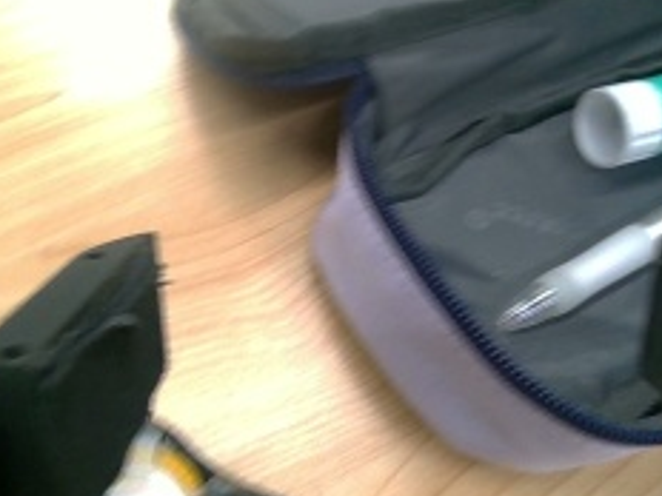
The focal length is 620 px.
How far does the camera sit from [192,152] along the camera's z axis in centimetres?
20.0

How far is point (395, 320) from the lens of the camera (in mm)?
143

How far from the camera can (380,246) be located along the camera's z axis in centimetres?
14.2

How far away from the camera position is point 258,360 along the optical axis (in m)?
0.166

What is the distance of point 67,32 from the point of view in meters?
0.223

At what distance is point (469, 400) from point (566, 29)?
0.443 ft

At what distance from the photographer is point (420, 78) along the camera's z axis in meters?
0.182

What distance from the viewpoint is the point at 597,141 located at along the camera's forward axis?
0.649 ft

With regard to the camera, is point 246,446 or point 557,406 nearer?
point 557,406

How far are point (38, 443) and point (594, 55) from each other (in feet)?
0.701

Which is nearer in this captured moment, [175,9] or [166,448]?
[166,448]

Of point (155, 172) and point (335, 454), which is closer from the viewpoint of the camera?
point (335, 454)

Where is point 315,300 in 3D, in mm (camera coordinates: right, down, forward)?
(-4, 15, 176)

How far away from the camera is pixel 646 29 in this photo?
221mm

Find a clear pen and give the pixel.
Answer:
(649, 243)

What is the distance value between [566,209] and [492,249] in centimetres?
3.1

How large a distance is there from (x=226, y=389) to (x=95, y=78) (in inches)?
4.73

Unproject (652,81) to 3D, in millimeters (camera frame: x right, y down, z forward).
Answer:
(100, -52, 191)
